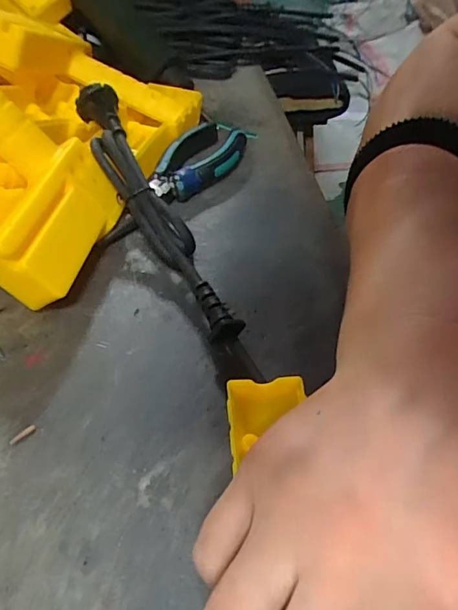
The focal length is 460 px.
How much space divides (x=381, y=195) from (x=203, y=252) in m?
0.135

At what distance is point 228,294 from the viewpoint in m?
0.285

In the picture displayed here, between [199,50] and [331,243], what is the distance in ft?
0.999

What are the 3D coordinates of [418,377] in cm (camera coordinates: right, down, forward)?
(6.0, 2.3, 14.7)

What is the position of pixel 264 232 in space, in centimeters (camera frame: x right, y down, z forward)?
(2.6, -5.1, 33.0)

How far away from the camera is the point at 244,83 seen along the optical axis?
48.4 centimetres

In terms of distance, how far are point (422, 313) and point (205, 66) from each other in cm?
41.7

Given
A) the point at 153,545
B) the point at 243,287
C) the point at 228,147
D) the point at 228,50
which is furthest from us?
the point at 228,50

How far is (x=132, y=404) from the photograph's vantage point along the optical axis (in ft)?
0.770

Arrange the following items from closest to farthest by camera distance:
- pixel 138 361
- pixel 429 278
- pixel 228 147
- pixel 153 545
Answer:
pixel 429 278 → pixel 153 545 → pixel 138 361 → pixel 228 147

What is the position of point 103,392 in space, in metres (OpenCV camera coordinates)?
(-0.065, 0.045, 0.239)

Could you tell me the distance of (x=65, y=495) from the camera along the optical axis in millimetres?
205

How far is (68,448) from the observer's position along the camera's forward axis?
21.9cm

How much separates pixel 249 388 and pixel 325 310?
96mm

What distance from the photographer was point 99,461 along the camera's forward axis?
216mm

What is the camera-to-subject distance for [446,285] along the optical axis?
165mm

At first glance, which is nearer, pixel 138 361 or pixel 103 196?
pixel 138 361

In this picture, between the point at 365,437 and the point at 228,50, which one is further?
the point at 228,50

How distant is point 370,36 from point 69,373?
8.442 ft

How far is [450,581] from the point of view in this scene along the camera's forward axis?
10.4 centimetres

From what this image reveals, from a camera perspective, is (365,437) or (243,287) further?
(243,287)

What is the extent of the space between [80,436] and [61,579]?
0.061 metres

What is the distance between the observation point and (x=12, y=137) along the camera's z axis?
280 mm
